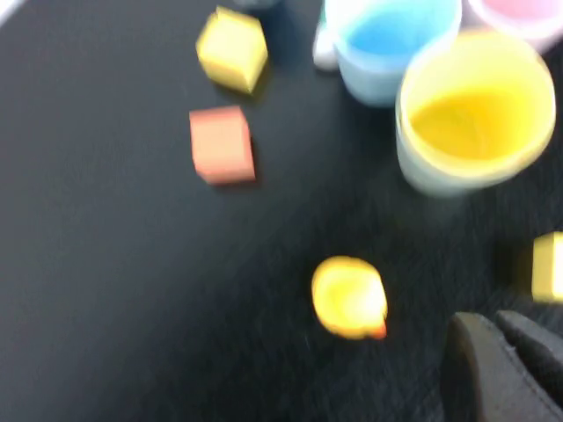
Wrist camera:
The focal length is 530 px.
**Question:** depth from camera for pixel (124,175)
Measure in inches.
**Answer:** About 16.5 inches

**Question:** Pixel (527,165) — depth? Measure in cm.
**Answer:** About 37.9 centimeters

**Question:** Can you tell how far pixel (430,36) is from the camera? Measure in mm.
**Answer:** About 357 millimeters

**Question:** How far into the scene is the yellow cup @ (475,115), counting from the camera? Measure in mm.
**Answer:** About 360 millimeters

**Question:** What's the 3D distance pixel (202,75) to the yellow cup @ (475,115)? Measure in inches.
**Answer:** About 8.4 inches

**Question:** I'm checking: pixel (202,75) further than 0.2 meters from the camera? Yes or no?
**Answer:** Yes

